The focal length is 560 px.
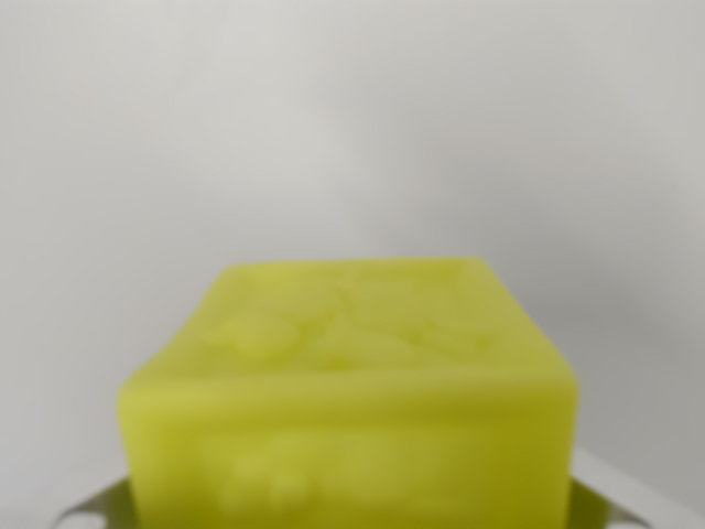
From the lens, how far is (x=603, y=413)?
0.908 feet

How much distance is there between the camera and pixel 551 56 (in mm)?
230

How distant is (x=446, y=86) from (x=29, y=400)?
0.244 meters

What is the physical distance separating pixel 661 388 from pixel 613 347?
0.034 meters

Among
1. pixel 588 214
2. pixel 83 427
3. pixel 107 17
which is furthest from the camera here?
pixel 83 427

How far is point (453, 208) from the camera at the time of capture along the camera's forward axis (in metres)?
0.248

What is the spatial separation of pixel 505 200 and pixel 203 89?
137 millimetres

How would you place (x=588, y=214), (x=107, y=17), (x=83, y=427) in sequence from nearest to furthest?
(x=107, y=17), (x=588, y=214), (x=83, y=427)

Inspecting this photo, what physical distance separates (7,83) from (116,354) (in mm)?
126

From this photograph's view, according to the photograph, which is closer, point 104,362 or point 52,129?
point 52,129

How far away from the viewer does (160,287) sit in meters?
0.257

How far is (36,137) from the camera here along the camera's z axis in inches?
9.32

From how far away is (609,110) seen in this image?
236mm

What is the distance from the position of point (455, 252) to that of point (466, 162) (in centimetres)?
4.1

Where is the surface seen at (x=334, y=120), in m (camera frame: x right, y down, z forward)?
(-0.011, -0.062, 0.237)

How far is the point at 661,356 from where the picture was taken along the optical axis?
268 millimetres

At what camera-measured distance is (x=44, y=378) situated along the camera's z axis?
268 millimetres

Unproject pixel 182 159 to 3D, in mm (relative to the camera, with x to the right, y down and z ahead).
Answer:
(-77, -46, 241)

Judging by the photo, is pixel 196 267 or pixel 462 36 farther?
pixel 196 267

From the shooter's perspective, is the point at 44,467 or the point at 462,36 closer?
the point at 462,36

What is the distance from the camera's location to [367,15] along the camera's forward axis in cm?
22.5

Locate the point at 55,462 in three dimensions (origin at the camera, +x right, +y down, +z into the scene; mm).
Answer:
(-153, 98, 281)

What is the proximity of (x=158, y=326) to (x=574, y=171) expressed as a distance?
201mm
